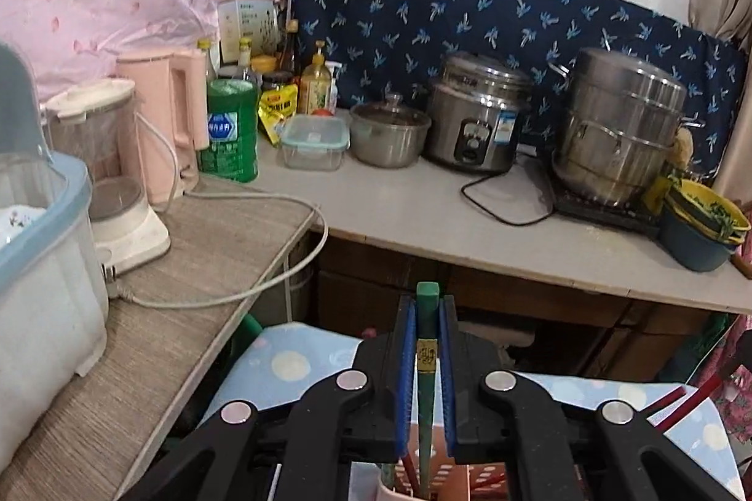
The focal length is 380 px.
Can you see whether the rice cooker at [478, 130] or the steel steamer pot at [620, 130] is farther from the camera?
rice cooker
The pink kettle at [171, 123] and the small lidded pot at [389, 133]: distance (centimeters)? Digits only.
45.3
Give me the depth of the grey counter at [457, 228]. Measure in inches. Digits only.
26.7
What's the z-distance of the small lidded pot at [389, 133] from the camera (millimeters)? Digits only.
801
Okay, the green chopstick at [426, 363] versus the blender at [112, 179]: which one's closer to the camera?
green chopstick
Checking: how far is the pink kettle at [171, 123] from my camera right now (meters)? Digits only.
0.475
